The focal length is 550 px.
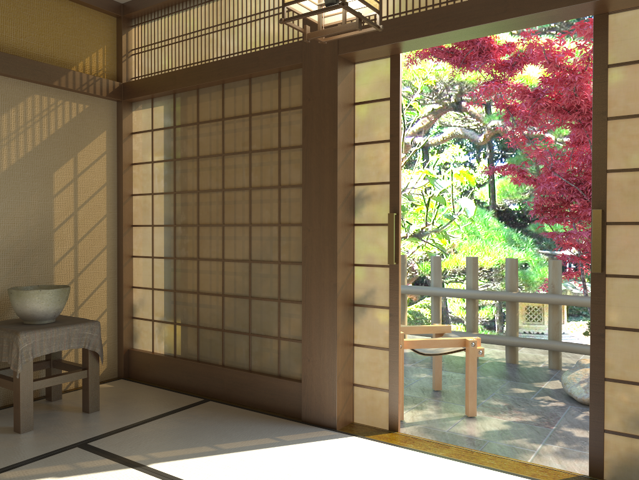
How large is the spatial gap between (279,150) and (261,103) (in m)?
0.37

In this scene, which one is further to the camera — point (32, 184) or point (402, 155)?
point (402, 155)

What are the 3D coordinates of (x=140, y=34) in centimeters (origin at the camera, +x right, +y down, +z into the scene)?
(-144, -164, 443)

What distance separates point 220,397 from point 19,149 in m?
2.21

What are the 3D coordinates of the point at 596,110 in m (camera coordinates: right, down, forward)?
(1.34, -0.62, 2.67)

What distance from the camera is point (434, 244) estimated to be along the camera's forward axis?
9094 millimetres

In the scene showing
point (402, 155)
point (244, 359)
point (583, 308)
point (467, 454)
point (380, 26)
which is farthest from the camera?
point (402, 155)

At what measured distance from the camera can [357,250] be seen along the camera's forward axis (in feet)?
11.3

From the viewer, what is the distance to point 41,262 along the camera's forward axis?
3.97 metres

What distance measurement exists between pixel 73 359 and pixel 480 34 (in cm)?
358

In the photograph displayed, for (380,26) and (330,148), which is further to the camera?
(330,148)

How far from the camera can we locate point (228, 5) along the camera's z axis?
3.89 m

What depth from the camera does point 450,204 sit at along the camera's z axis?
902 cm

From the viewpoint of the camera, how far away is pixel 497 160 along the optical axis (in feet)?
28.9

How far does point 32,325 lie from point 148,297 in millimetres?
1062

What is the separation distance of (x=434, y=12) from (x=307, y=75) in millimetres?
850

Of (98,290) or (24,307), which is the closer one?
(24,307)

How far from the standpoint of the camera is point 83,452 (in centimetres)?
295

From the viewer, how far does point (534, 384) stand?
4696 millimetres

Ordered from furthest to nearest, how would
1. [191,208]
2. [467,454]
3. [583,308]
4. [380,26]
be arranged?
[583,308], [191,208], [467,454], [380,26]

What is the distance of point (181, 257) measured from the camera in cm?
419

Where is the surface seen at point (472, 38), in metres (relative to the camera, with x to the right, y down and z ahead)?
(0.82, -1.09, 2.98)

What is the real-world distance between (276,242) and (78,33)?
89.1 inches
